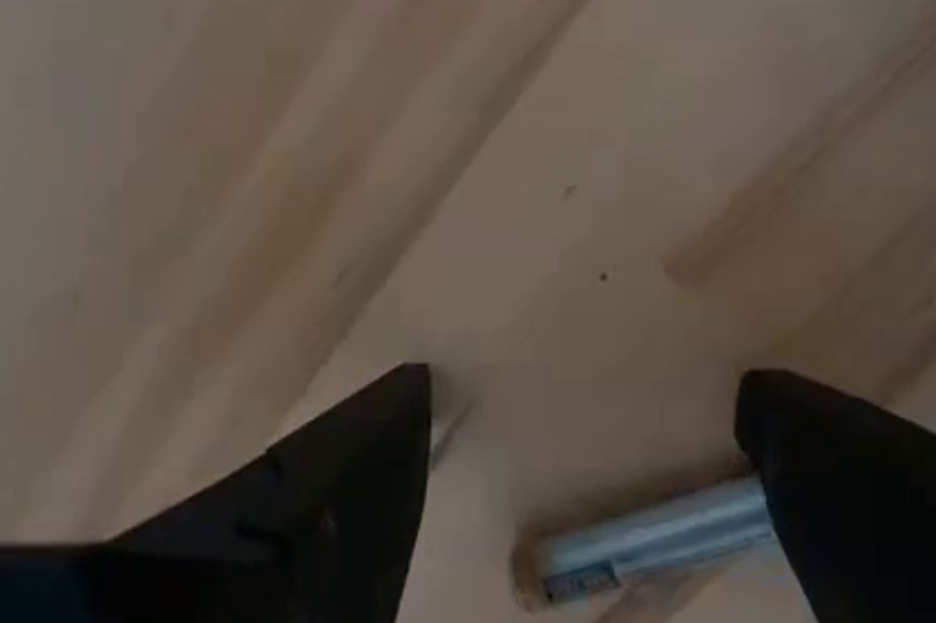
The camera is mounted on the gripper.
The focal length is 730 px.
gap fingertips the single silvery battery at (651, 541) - 2 centimeters
